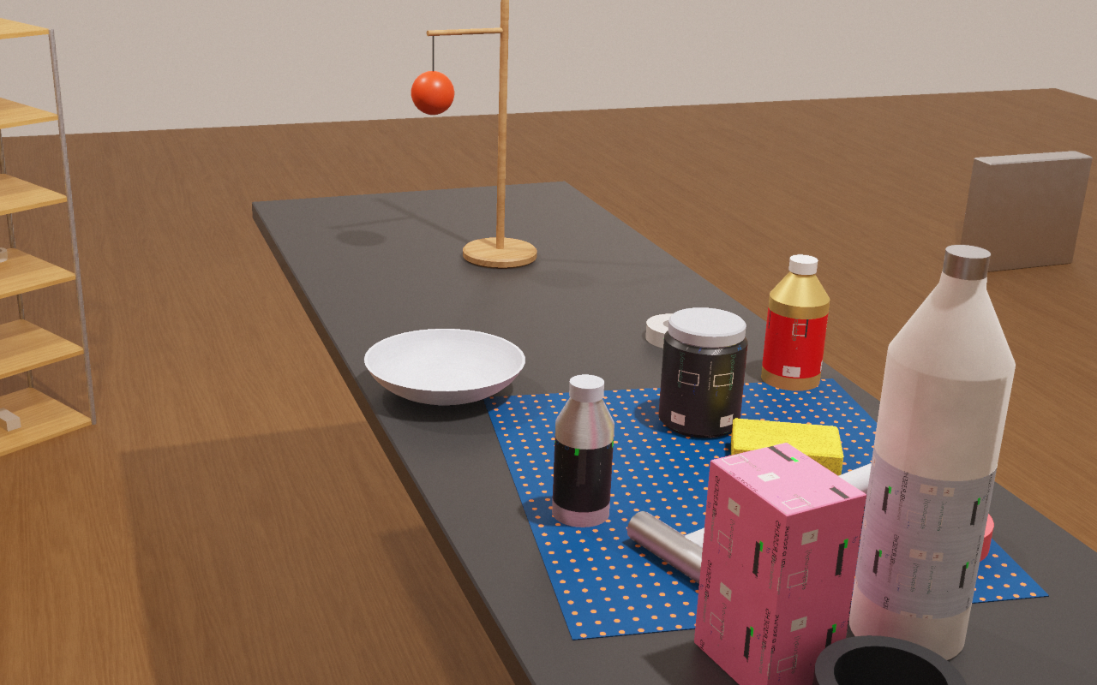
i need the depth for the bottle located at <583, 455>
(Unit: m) 1.12 m
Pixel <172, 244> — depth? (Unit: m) 3.97 m
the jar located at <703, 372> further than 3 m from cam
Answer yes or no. no
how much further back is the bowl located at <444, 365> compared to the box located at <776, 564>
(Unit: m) 0.58 m
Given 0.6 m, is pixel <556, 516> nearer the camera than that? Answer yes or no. no
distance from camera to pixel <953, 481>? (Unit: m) 0.91 m
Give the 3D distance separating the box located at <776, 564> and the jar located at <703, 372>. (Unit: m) 0.42 m
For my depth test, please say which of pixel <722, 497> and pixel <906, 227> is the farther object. pixel <906, 227>
